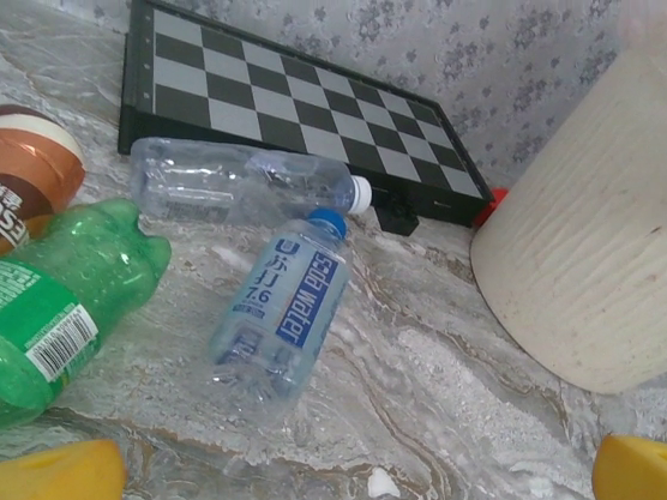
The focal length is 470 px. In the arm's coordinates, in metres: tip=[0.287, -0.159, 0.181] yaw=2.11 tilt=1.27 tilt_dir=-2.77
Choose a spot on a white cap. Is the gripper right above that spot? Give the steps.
White cap: pixel (362, 193)
Spot straight below the gripper: below the image
Offset right in the image ≈ 0.066 m
Offset up in the image ≈ 0.288 m
Image right, in the arm's axes = (cos(yaw), sin(yaw)) = (cos(2.11), sin(2.11)) = (-0.513, 0.858)
Image up, in the arm's axes = (-sin(yaw), cos(yaw)) = (-0.858, -0.513)
Move = offset right · image right + offset up · image up = 0.066 · (-0.513, 0.858) + 0.288 · (-0.858, -0.513) = (-0.281, -0.091) m
Target = tip + move = (0.287, -0.159) + (-0.281, -0.091) = (0.006, -0.250) m
Length of the move = √((-0.281)² + (-0.091)²) = 0.295 m
Lined up (within 0.02 m)? 0.295 ≥ 0.02, so no
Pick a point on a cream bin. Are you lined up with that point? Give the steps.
Cream bin: pixel (606, 263)
Spot straight below the gripper: below the image
Offset right in the image ≈ 0.239 m
Offset up in the image ≈ 0.225 m
Image right, in the arm's axes = (cos(yaw), sin(yaw)) = (cos(2.11), sin(2.11)) = (-0.513, 0.858)
Image up, in the arm's axes = (-sin(yaw), cos(yaw)) = (-0.858, -0.513)
Move = offset right · image right + offset up · image up = 0.239 · (-0.513, 0.858) + 0.225 · (-0.858, -0.513) = (-0.316, 0.090) m
Target = tip + move = (0.287, -0.159) + (-0.316, 0.090) = (-0.029, -0.069) m
Length of the move = √((-0.316)² + 0.090²) = 0.329 m
Lined up (within 0.02 m)? 0.329 ≥ 0.02, so no
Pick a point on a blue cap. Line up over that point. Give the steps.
Blue cap: pixel (329, 217)
Spot straight below the gripper: below the image
Offset right in the image ≈ 0.038 m
Offset up in the image ≈ 0.239 m
Image right, in the arm's axes = (cos(yaw), sin(yaw)) = (cos(2.11), sin(2.11)) = (-0.513, 0.858)
Image up, in the arm's axes = (-sin(yaw), cos(yaw)) = (-0.858, -0.513)
Move = offset right · image right + offset up · image up = 0.038 · (-0.513, 0.858) + 0.239 · (-0.858, -0.513) = (-0.225, -0.090) m
Target = tip + move = (0.287, -0.159) + (-0.225, -0.090) = (0.062, -0.249) m
Length of the move = √((-0.225)² + (-0.090)²) = 0.242 m
Lined up before moving (within 0.02 m)? 0.242 ≥ 0.02, so no
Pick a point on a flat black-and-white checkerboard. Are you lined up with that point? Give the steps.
Flat black-and-white checkerboard: pixel (295, 101)
Spot straight below the gripper: below the image
Offset right in the image ≈ -0.004 m
Offset up in the image ≈ 0.385 m
Image right, in the arm's axes = (cos(yaw), sin(yaw)) = (cos(2.11), sin(2.11)) = (-0.513, 0.858)
Image up, in the arm's axes = (-sin(yaw), cos(yaw)) = (-0.858, -0.513)
Move = offset right · image right + offset up · image up = -0.004 · (-0.513, 0.858) + 0.385 · (-0.858, -0.513) = (-0.328, -0.201) m
Target = tip + move = (0.287, -0.159) + (-0.328, -0.201) = (-0.041, -0.360) m
Length of the move = √((-0.328)² + (-0.201)²) = 0.385 m
Lined up (within 0.02 m)? 0.385 ≥ 0.02, so no
